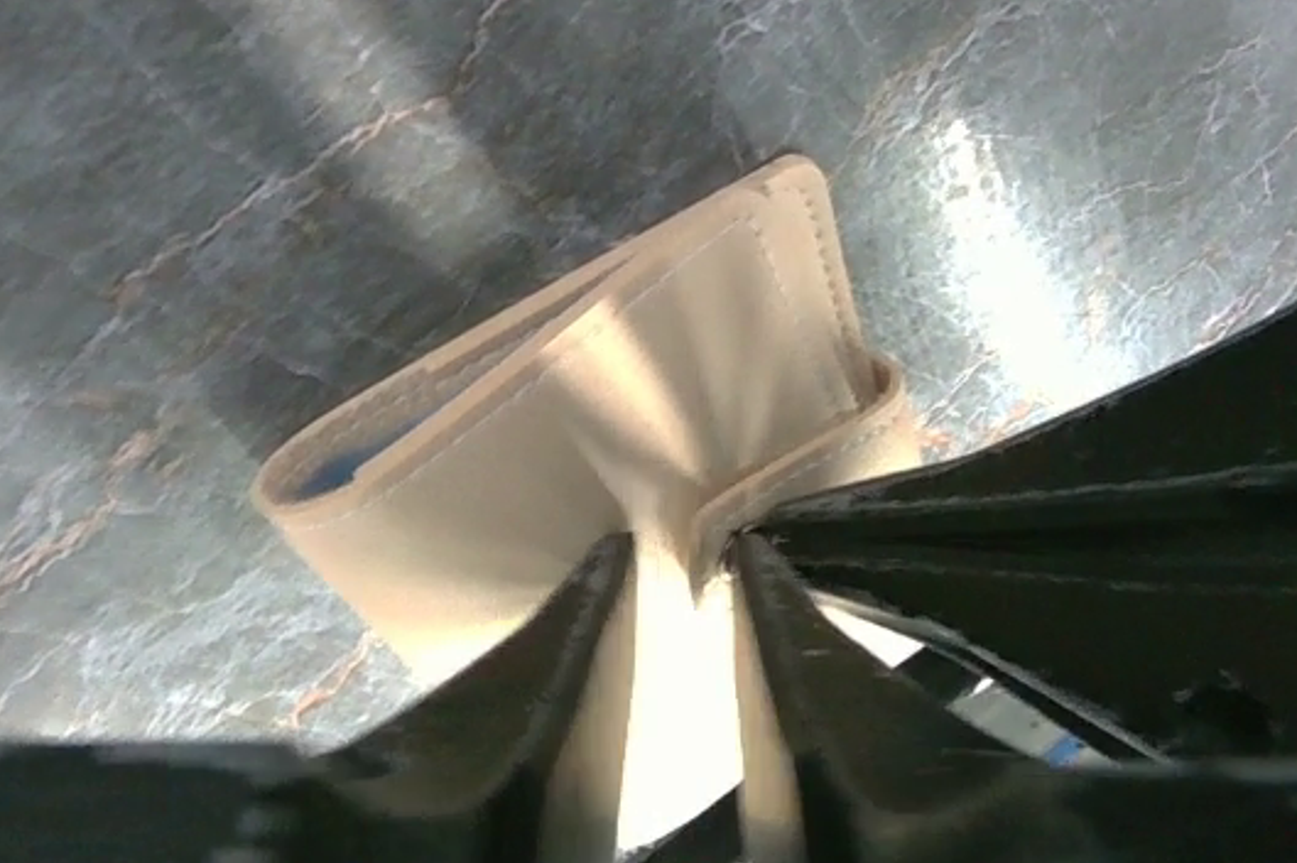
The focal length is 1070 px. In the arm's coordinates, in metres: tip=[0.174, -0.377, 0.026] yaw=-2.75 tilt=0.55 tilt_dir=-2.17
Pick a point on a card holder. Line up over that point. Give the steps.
Card holder: pixel (673, 393)
Spot straight below the gripper: (676, 555)
Offset right in the image ~ -0.001 m
Offset up in the image ~ 0.027 m
Image right, in the arm's axes = (cos(yaw), sin(yaw)) = (cos(-2.75), sin(-2.75)) = (-0.924, -0.382)
Image up, in the arm's axes = (-sin(yaw), cos(yaw)) = (0.382, -0.924)
Move = offset right * image right + offset up * image up = -0.001 * (-0.924, -0.382) + 0.027 * (0.382, -0.924) = (0.011, -0.025) m
New position = tip + move = (0.174, -0.377) + (0.011, -0.025) = (0.185, -0.402) m
Length of the move = sqrt(0.011**2 + (-0.025)**2) = 0.027 m
Lined up to begin with (within 0.02 m)? 0.027 >= 0.02, so no
